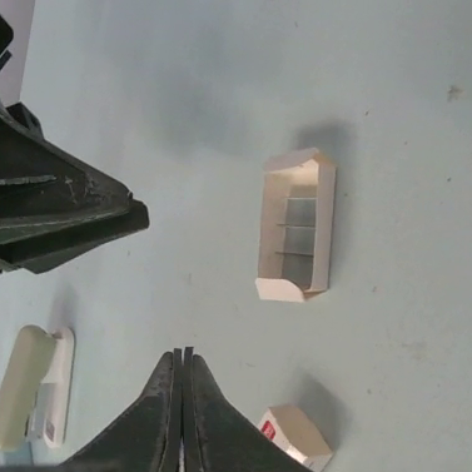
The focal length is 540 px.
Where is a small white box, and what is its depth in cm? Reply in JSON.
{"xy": [284, 426], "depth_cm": 23.0}
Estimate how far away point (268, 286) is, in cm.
24.0
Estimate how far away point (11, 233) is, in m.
0.26
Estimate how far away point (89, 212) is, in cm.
25.0
